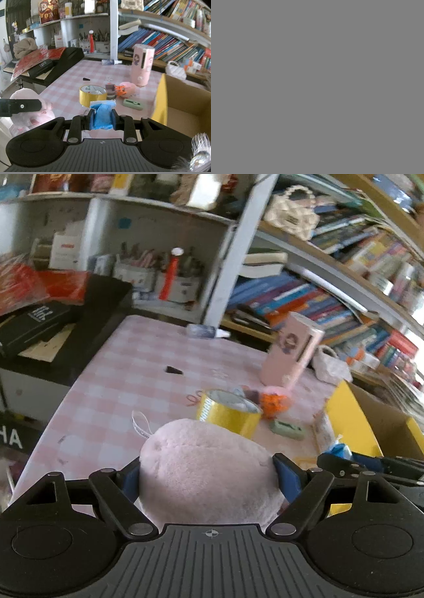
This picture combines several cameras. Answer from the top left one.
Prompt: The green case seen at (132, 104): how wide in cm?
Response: Approx. 2.6 cm.

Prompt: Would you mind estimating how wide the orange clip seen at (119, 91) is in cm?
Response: Approx. 3.3 cm.

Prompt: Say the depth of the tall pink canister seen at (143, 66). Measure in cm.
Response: Approx. 34.1 cm.

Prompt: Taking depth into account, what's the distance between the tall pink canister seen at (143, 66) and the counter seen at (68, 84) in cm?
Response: Approx. 31.7 cm.

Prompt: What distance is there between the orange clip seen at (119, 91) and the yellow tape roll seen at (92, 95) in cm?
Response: Approx. 9.3 cm.

